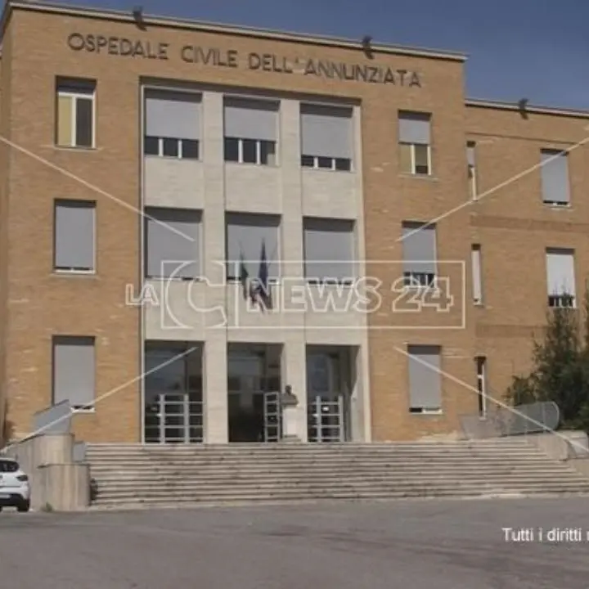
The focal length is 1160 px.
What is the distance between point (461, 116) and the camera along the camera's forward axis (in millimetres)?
37438

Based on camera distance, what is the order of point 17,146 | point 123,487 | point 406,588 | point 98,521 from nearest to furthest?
point 406,588
point 98,521
point 123,487
point 17,146

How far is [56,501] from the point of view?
79.2 feet

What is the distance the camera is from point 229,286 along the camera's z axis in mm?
34000

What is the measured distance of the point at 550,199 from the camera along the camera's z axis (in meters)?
40.3

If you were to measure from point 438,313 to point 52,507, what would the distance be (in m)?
15.5

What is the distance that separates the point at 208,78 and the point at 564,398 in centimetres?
1432

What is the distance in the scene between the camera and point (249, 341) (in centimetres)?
3403

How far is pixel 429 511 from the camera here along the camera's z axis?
21.0 meters

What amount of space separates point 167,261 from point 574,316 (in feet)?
46.8

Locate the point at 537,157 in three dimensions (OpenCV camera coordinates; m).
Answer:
(8.39, -4.74, 40.22)

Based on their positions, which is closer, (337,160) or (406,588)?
(406,588)

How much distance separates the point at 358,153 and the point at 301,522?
19.3 m

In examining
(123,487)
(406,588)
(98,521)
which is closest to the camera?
(406,588)

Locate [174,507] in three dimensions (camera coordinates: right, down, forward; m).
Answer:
(-2.47, 4.39, 23.95)

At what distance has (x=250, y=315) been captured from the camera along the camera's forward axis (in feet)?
112

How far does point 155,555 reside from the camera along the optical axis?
1266cm

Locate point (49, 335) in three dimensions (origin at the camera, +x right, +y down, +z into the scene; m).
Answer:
(-6.66, 1.12, 31.58)

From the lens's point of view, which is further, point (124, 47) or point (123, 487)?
point (124, 47)

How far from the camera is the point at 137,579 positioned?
34.8ft

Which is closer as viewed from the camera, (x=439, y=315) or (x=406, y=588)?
(x=406, y=588)

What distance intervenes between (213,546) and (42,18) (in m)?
22.6

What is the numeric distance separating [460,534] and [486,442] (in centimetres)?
1722
